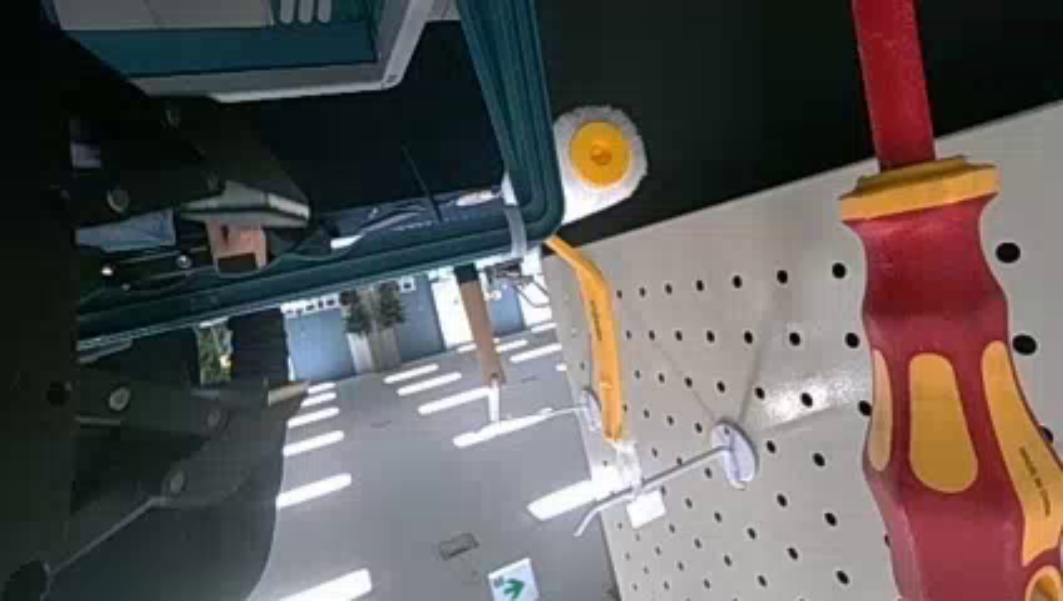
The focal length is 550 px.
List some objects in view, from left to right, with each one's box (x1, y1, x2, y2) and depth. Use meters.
- white pegboard: [547, 105, 1063, 601]; 0.270 m
- white metal pegboard hook: [574, 423, 760, 536]; 0.299 m
- red yellow screwdriver: [842, 0, 1063, 601]; 0.100 m

